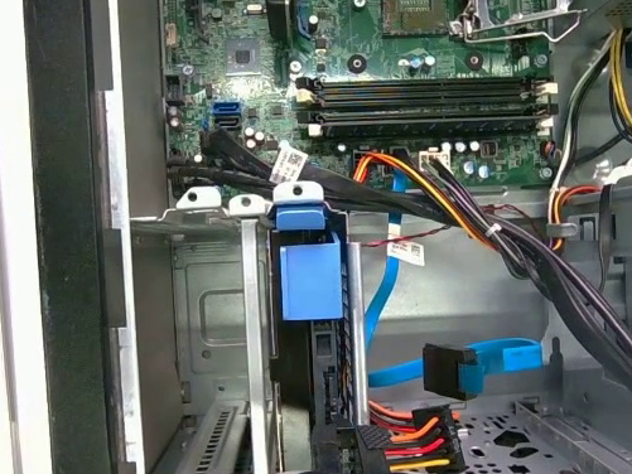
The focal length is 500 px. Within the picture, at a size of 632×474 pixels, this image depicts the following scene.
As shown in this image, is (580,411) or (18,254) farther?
(18,254)

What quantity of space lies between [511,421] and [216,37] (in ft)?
1.008

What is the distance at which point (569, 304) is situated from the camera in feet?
0.737

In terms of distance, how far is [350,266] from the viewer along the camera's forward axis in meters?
0.187

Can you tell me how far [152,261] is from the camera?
26.9 centimetres

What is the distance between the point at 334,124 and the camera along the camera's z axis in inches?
11.79

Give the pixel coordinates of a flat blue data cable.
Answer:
(490, 357)

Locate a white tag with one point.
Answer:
(409,251)

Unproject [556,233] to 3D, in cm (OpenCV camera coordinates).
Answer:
(14.5, -0.2, 30.0)

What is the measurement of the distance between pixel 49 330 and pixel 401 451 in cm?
12.2

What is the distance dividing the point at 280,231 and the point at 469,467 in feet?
0.568

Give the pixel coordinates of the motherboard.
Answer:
(420, 62)

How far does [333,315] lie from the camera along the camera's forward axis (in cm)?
17.5

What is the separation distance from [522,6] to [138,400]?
12.72 inches

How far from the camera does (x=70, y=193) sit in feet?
0.508

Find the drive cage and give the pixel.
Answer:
[210, 313]

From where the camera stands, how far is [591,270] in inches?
10.84

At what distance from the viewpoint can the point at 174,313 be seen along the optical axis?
321 mm

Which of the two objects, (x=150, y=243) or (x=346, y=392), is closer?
(x=346, y=392)

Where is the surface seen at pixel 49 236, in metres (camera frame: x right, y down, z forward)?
(-0.082, 0.000, 0.154)

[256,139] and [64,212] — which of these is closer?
[64,212]
